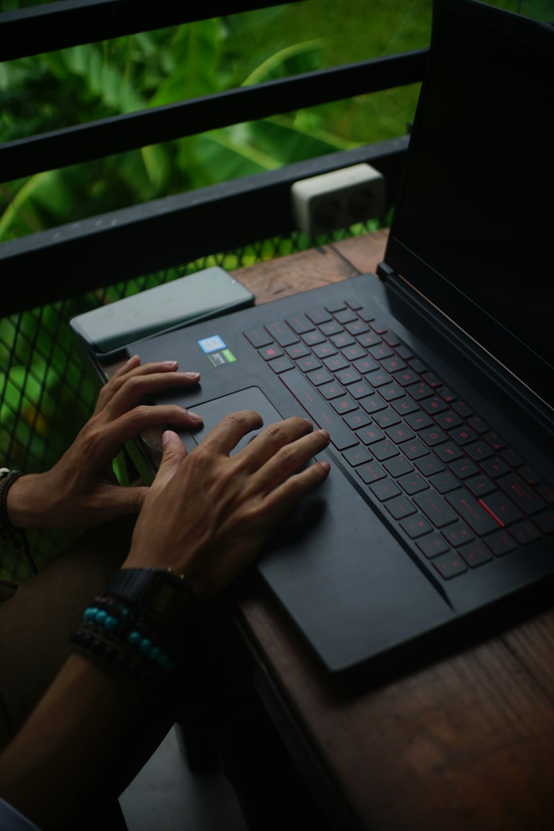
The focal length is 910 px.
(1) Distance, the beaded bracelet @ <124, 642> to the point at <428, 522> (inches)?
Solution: 8.7 inches
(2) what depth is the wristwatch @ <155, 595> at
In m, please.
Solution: Looks like 0.610 meters.
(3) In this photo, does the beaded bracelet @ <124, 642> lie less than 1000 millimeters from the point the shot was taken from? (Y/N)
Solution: Y
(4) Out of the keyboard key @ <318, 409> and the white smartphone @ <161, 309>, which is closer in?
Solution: It's the keyboard key.
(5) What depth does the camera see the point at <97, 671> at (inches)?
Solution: Depth: 23.7 inches.
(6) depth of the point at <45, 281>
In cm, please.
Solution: Looks like 88.6 centimeters.
